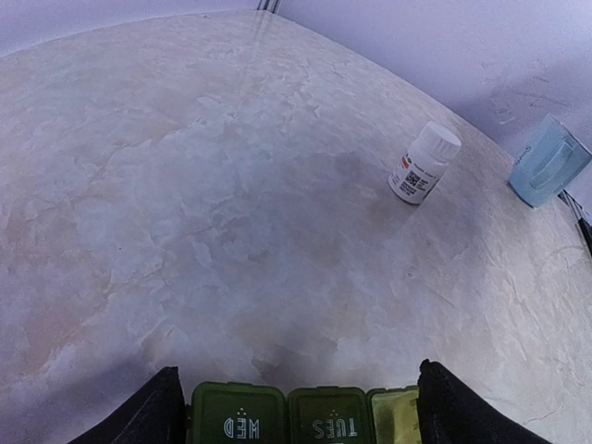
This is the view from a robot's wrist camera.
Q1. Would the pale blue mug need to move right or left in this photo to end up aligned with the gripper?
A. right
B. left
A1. B. left

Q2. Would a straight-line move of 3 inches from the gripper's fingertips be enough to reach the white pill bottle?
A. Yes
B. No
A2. B. No

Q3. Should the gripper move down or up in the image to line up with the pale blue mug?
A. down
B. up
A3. B. up

